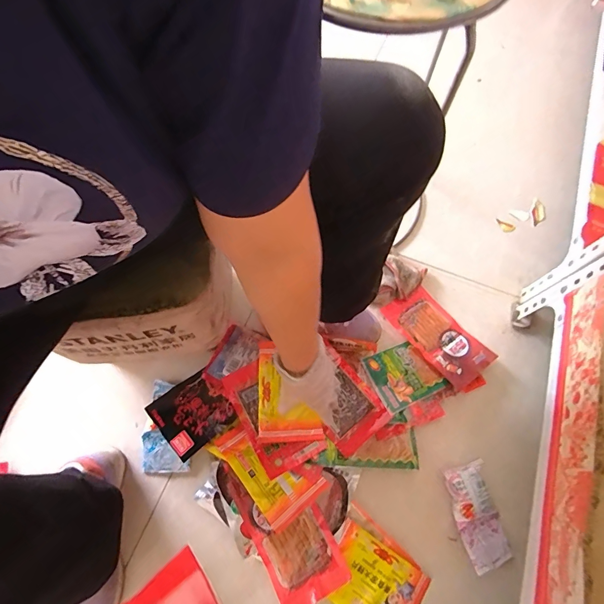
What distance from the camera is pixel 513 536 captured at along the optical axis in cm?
56.6

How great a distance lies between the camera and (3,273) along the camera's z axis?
0.567 ft

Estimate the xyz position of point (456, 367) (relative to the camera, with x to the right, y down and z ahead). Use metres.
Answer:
(0.273, 0.115, 0.644)

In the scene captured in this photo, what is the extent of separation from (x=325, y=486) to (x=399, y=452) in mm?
132

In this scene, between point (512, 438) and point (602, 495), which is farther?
point (512, 438)

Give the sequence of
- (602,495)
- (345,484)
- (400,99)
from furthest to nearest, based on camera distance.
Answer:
1. (345,484)
2. (602,495)
3. (400,99)

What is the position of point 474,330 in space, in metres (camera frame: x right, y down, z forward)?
(0.333, 0.055, 0.705)

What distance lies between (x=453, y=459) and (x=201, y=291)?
0.491m

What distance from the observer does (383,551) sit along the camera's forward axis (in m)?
0.542

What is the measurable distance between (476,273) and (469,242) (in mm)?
75

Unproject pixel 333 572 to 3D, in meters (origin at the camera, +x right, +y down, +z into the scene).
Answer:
(0.045, 0.388, 0.522)

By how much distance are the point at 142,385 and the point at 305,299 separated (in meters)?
0.433

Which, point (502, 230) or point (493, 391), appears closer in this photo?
point (493, 391)

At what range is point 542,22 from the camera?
1.291m

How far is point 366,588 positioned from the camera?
52.5 cm

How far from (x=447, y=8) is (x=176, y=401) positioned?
620 mm

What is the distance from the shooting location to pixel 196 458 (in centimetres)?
59.4

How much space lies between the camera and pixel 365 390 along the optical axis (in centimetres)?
61.7

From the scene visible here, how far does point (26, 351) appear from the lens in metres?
0.354

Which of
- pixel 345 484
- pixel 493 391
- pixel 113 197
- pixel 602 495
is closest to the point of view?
pixel 113 197

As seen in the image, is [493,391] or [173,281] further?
[493,391]

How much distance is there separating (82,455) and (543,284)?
2.660 ft

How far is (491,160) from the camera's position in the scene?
0.863 metres
